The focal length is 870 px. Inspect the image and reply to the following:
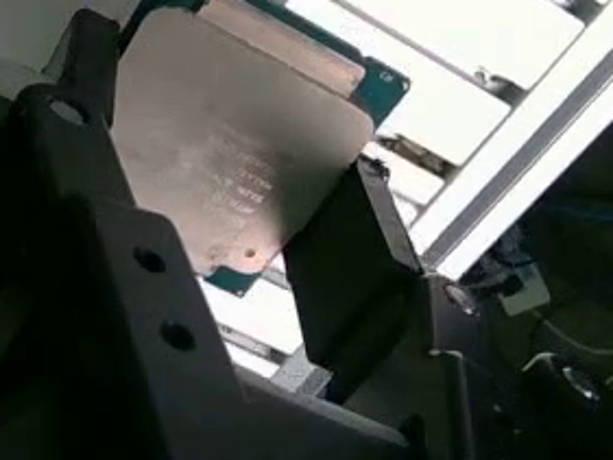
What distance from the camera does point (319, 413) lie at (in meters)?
0.092

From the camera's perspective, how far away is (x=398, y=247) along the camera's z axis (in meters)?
0.134

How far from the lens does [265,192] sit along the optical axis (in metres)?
0.147

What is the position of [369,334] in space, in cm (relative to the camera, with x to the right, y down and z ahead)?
(0.9, 1.5, 13.2)

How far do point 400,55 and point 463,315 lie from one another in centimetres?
21.9

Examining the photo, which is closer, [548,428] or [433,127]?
[548,428]

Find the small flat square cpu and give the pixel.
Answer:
[236,166]

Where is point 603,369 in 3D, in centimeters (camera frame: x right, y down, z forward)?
(49.9, 23.5, 159.7)

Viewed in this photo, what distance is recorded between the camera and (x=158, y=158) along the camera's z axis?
0.140 meters

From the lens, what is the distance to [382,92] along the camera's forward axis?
14.3cm

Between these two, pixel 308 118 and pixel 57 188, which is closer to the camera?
pixel 57 188

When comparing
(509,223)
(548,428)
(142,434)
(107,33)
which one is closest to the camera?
(142,434)

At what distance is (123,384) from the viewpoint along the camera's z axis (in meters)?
0.070

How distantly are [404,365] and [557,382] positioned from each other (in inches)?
0.77

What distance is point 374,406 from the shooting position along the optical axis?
0.372 ft

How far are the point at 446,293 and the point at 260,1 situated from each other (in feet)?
0.169

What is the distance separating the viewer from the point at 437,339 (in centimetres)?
11.2

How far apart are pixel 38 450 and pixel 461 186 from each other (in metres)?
0.308
